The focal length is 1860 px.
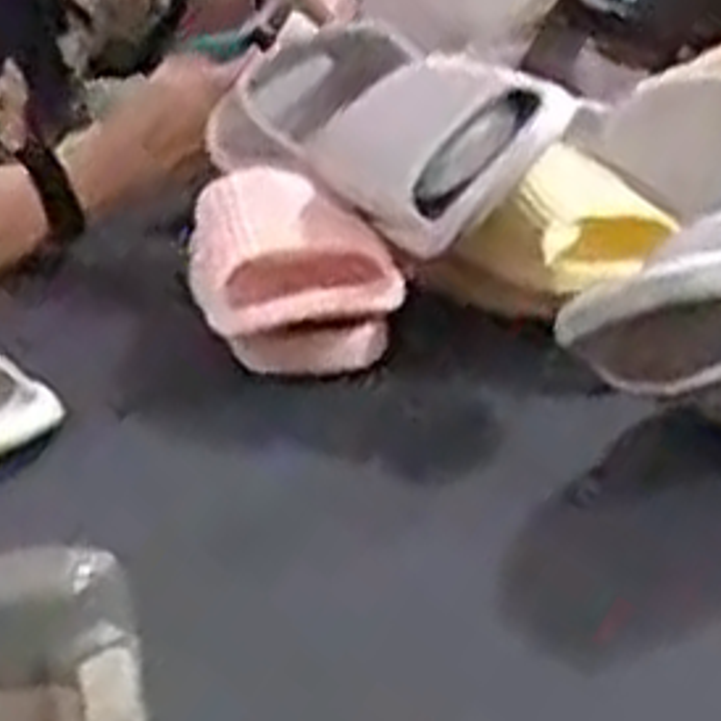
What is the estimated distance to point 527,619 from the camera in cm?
101.6

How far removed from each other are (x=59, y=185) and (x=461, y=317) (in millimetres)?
319

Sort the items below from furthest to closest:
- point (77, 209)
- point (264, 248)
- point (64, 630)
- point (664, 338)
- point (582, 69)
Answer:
point (582, 69), point (77, 209), point (264, 248), point (664, 338), point (64, 630)

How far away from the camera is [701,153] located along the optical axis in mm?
1133

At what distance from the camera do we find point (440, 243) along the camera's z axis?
968 mm

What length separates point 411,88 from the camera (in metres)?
0.954

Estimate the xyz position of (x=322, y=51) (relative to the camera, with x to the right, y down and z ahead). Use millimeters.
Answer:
(-24, -196, 1183)

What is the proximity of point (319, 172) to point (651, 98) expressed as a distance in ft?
0.740

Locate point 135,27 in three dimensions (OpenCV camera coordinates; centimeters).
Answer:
(-18.7, -27.6, 154.4)

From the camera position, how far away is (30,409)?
37.04 inches

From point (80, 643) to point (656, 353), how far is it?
40.0 cm

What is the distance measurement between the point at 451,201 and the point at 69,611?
1.645 ft

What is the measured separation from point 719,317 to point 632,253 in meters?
0.219

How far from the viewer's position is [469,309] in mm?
1010

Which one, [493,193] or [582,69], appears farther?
[582,69]

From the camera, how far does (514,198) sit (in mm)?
961

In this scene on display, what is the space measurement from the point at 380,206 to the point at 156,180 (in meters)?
0.246

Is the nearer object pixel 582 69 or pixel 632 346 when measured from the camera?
pixel 632 346

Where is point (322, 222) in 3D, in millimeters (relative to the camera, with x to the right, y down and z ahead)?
(-20, -72, 970)

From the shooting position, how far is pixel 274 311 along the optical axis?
3.021ft

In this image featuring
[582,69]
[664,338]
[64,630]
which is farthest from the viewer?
[582,69]

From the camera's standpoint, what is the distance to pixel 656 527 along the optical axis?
0.916 meters

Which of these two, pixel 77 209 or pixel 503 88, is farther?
pixel 77 209
